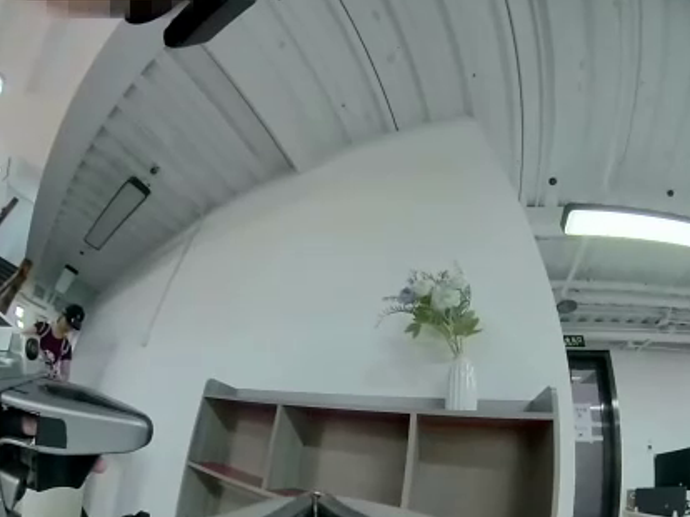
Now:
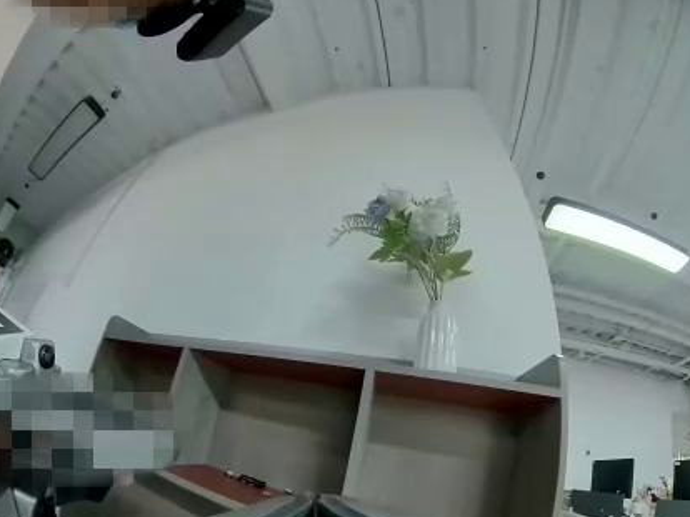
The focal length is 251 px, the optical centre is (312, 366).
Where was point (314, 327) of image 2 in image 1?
[368, 377]
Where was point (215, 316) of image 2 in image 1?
[291, 372]
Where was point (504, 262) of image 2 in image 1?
[511, 303]
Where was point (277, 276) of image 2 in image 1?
[334, 337]
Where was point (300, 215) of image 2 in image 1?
[343, 281]
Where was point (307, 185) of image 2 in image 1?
[343, 251]
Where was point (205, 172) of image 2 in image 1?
[251, 239]
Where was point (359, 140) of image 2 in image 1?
[378, 197]
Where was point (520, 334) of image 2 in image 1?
[526, 364]
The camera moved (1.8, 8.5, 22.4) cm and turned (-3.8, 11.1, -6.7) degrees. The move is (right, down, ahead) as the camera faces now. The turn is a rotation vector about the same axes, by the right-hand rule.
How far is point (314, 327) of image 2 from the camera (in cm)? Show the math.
Match in image 1: (368, 377)
Lens distortion: small
Corrected for the turn = (368, 377) rotated by (3.8, -11.1, 6.7) degrees = (318, 364)
Parallax in y = 364 - 327 = 37 px
Pixels from centre = 364 - 366 = -2 px
Depth = (focal length × move down - pixels from centre × move ahead) / parallax = (251 × 8.5 - (-2) × 22.4) / 37 = (2133.5 - (-44.8)) / 37 = 2178.3 / 37 = 58.9 cm
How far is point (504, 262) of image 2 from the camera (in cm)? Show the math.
Match in image 1: (511, 303)
Lens distortion: too large to triangulate
Depth by eye ≈ 51.9 cm
